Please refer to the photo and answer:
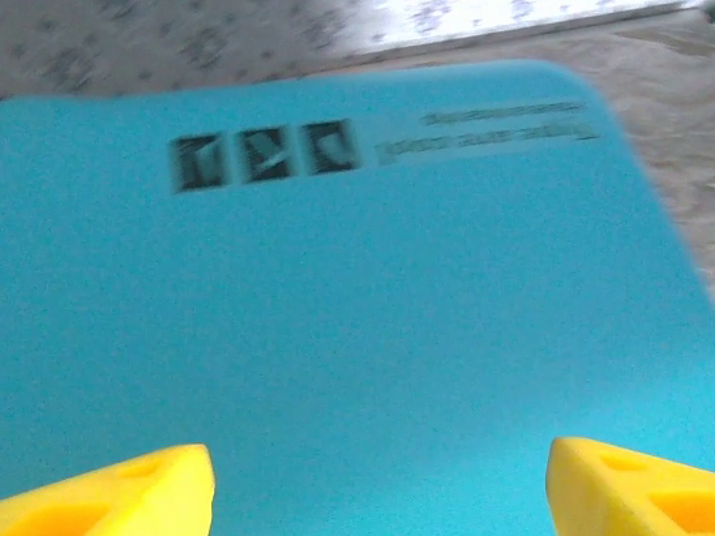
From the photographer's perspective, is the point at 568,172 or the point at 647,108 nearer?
the point at 568,172

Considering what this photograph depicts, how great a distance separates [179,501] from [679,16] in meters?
0.779

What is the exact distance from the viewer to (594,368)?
19.6cm

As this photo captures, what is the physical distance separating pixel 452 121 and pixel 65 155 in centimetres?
16.7

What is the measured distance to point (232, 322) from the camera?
188 mm

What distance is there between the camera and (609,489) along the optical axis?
69 millimetres

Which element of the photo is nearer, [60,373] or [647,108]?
[60,373]

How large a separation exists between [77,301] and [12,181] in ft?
0.197

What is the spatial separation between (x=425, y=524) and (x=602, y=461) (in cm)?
10.8

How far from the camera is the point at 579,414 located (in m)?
0.188

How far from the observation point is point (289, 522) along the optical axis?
0.535 feet

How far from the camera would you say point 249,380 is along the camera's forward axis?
7.08 inches

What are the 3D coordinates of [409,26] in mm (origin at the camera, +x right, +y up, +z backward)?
(54, 251, -532)

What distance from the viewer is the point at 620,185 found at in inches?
9.30

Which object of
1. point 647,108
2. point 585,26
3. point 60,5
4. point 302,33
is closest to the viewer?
point 60,5

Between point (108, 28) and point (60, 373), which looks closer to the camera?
point (60, 373)

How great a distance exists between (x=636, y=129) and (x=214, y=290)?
1.686 ft

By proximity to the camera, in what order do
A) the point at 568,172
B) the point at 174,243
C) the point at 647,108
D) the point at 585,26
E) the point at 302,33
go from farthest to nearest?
the point at 585,26 > the point at 647,108 > the point at 302,33 > the point at 568,172 > the point at 174,243

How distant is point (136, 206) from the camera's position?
0.665 ft

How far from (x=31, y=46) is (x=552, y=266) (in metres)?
0.438

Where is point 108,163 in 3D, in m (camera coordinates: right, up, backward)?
(-0.101, 0.042, -0.209)

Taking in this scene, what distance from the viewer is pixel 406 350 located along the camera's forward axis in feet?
0.627

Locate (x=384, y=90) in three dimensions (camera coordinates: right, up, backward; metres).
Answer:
(0.013, 0.084, -0.243)
